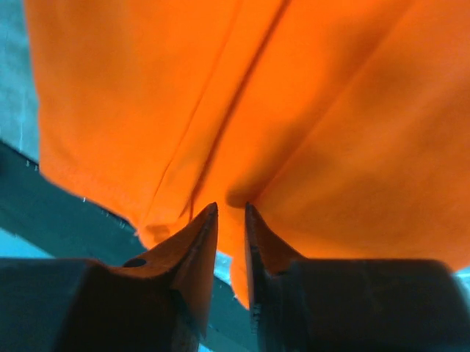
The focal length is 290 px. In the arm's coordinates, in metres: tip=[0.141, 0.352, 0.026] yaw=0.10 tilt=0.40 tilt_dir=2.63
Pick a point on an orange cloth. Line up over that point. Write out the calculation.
Orange cloth: pixel (320, 111)
Where the gripper would land: (235, 202)
Error right in the picture: about 0.036 m
Error up in the picture: about 0.056 m
Picture right, in the arm's axes = (cos(yaw), sin(yaw)) = (cos(0.10), sin(0.10)) = (0.995, 0.100)
Picture up, in the arm's axes = (-sin(yaw), cos(yaw)) = (-0.100, 0.995)
Move = error right * picture right + error up * picture up = 0.036 * (0.995, 0.100) + 0.056 * (-0.100, 0.995) = (0.030, 0.059) m
Target = tip + move = (0.141, 0.352) + (0.030, 0.059) = (0.171, 0.411) m
Distance to move = sqrt(0.030^2 + 0.059^2) = 0.066 m
Lined up before moving (within 0.02 m)? 0.066 >= 0.02, so no
